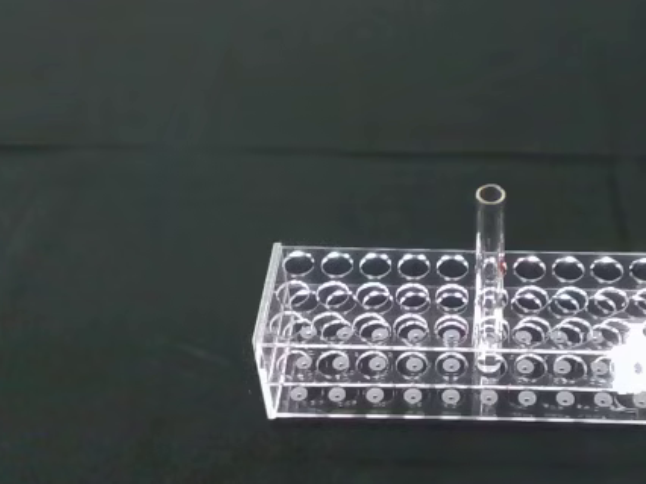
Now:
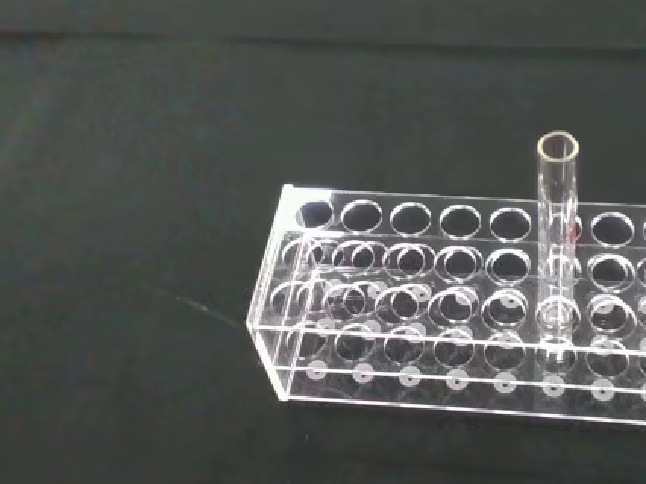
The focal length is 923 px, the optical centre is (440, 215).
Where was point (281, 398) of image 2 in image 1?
[270, 416]
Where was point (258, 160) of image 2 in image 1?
[238, 239]
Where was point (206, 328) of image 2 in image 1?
[204, 367]
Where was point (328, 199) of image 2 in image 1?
[309, 254]
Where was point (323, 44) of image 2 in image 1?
[287, 151]
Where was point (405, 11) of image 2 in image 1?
[353, 126]
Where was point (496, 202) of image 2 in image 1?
[441, 252]
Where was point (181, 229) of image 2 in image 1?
[177, 293]
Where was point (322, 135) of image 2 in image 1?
[290, 219]
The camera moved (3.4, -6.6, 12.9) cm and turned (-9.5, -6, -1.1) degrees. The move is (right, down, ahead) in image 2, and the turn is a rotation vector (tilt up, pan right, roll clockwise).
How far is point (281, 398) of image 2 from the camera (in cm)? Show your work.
Same point in image 1: (270, 416)
Lens distortion: small
Without the rotation = (270, 416) rotated by (9.5, 6, 1.1) degrees = (369, 256)
Shift in y = 256 − 398 = -142 px
Pixels from centre = 256 − 215 = 41 px
Depth = (focal length × move down − pixels from centre × move ahead) / shift = (923 × (-6.6) − 41 × 12.9) / (-142) = (-6091.8 − 528.9) / (-142) = -6620.7 / (-142) = 46.6 cm
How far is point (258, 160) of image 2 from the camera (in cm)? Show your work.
Same point in image 1: (238, 239)
Lens distortion: small
Without the rotation = (238, 239) rotated by (9.5, 6, 1.1) degrees = (337, 83)
Shift in x = 337 − 258 = 79 px
Pixels from centre = 337 − 440 = -103 px
Depth = (focal length × move right − pixels from centre × move ahead) / shift = (923 × 3.4 − (-103) × 12.9) / 79 = (3138.2 − (-1328.7)) / 79 = 4466.9 / 79 = 56.5 cm
